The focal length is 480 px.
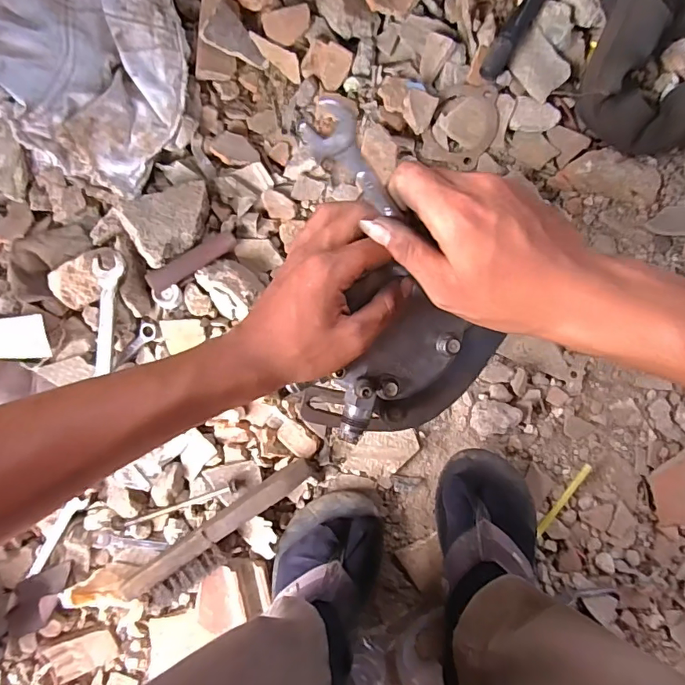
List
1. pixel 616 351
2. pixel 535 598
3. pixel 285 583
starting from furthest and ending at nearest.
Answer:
pixel 285 583 > pixel 535 598 > pixel 616 351

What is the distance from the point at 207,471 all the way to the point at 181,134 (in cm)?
37.3

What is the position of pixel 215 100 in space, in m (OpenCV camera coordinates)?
(-0.142, -0.273, 0.558)

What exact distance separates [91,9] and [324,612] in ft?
2.17

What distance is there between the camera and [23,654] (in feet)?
1.75

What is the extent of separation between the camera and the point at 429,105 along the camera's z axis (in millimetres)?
524

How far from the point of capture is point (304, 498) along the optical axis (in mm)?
533

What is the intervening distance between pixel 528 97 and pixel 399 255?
0.36m

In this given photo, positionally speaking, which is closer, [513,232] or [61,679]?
[513,232]

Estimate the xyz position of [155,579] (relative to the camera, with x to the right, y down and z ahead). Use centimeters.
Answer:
(-19.1, 24.5, 49.5)

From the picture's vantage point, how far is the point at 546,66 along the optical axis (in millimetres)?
509

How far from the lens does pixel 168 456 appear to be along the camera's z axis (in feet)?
1.73

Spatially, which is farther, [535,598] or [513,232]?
[535,598]

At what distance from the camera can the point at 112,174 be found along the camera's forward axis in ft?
1.75

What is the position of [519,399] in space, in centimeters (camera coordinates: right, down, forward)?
(20.0, 6.5, 52.2)

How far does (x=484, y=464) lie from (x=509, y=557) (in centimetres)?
9.2

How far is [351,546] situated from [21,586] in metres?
0.36

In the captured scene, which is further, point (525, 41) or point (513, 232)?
point (525, 41)

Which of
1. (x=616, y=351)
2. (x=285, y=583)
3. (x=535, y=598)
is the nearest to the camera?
(x=616, y=351)

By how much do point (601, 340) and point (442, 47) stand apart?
0.43 metres

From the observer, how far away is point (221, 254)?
1.731ft

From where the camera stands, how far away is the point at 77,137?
1.701 ft

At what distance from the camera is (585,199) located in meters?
0.52
